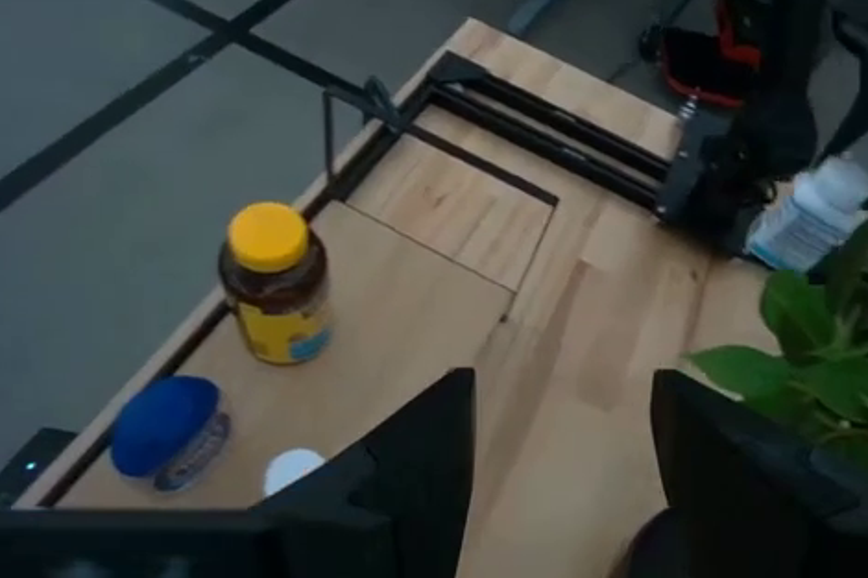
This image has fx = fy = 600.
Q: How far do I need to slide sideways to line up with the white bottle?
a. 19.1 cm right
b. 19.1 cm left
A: a
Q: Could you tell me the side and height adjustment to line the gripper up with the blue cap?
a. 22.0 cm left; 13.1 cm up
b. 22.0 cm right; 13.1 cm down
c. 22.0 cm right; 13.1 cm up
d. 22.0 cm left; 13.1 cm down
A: d
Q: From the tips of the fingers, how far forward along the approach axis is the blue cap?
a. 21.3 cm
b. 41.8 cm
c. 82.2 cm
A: a
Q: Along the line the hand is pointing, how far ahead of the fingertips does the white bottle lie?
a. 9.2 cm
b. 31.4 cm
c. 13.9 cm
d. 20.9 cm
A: b
